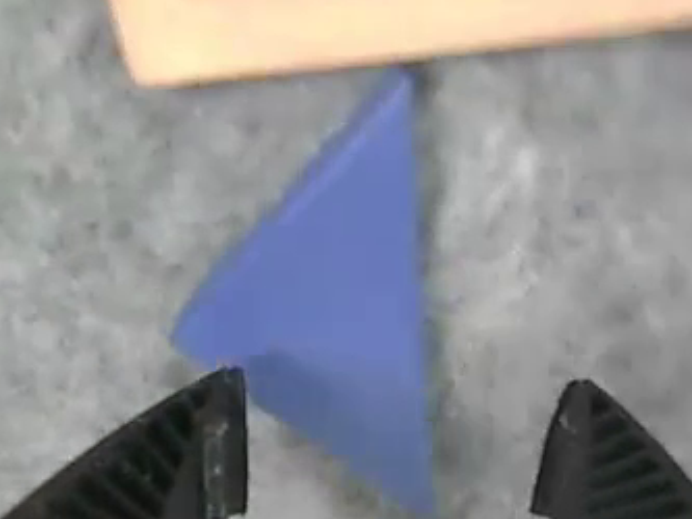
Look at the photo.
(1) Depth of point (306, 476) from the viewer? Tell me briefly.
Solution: In camera coordinates, point (306, 476) has a depth of 15.6 cm.
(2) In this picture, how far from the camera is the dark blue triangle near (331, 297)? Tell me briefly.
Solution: The distance between the lens and the dark blue triangle near (331, 297) is 13.0 cm.
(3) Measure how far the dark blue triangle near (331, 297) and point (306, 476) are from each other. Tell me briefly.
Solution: A string stretched from the dark blue triangle near (331, 297) to point (306, 476) would measure 4.1 cm.
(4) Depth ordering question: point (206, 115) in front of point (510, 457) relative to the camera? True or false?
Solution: true
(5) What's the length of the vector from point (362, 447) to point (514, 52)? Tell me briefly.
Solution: From point (362, 447) to point (514, 52) it is 6.0 cm.
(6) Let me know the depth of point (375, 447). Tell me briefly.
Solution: The distance between the lens and point (375, 447) is 14.0 cm.
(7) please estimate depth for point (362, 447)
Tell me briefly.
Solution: Looking through the camera, point (362, 447) is about 14.0 cm away.
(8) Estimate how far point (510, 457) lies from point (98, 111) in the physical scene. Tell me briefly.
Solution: The segment joining point (98, 111) and point (510, 457) has a length of 8.3 cm.
